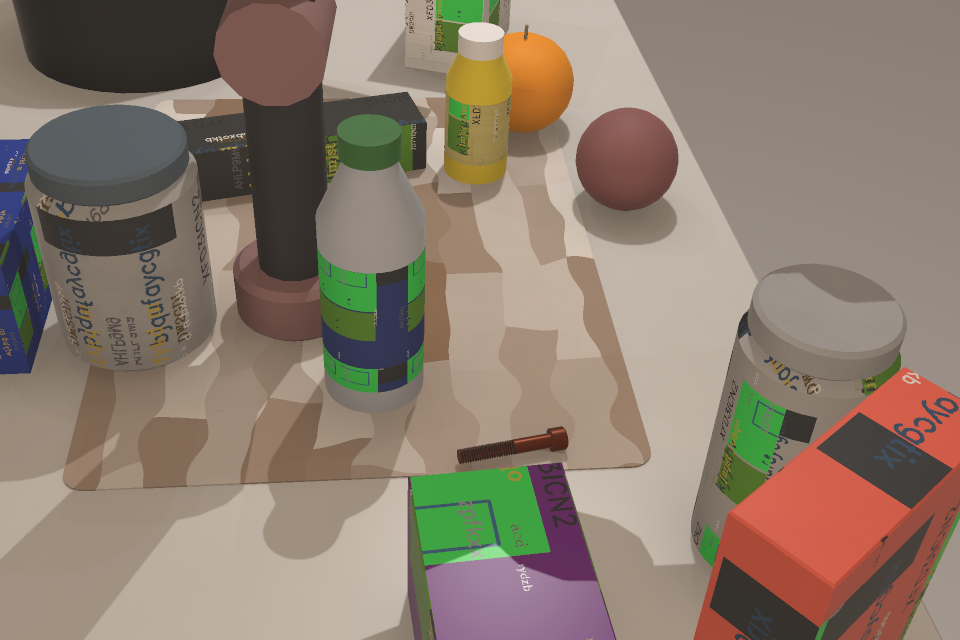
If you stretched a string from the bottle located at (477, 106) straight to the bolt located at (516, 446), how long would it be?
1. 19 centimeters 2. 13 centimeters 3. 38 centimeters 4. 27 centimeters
4
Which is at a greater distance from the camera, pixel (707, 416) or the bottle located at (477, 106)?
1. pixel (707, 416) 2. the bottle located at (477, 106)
2
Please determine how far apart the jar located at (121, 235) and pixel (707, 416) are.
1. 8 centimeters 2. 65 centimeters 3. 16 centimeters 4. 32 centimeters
4
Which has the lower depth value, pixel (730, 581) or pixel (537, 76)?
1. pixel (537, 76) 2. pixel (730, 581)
2
